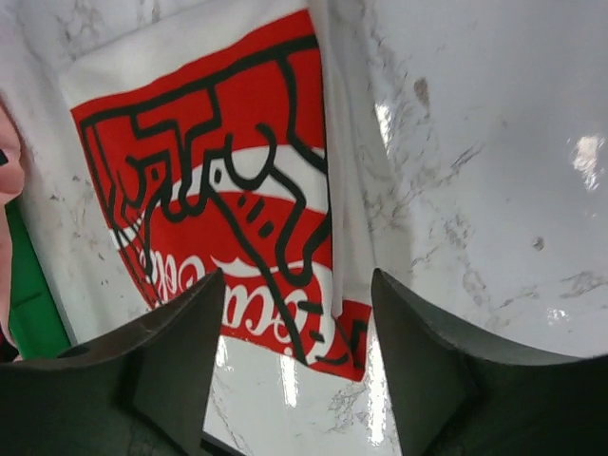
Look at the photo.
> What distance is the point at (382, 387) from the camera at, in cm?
Approximately 27.2 centimeters.
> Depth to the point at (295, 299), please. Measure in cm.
The point at (295, 299) sits about 20.6 centimeters away.
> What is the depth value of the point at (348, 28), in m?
Around 0.192 meters.
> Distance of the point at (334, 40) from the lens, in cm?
Approximately 19.7 centimeters.
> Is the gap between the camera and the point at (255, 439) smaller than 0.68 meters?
Yes
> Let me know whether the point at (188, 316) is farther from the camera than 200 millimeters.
No
